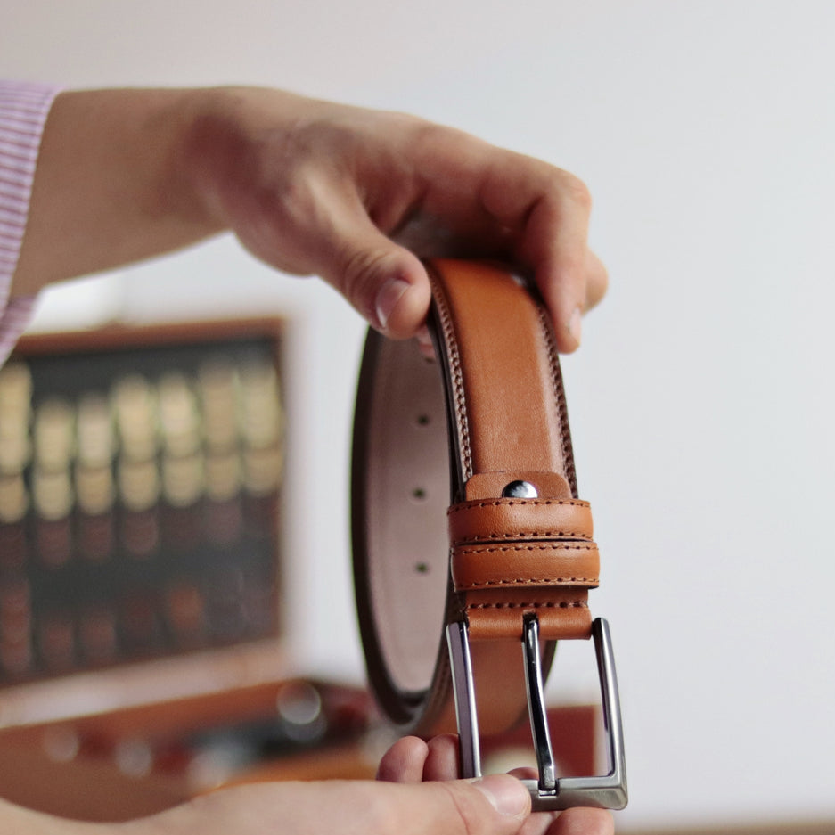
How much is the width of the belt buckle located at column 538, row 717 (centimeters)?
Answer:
4.3cm.
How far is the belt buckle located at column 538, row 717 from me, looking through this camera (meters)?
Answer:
0.335m.
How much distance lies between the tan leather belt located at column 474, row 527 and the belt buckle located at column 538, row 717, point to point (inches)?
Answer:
1.9in.
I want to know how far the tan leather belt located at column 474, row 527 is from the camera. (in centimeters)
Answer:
34.9cm.
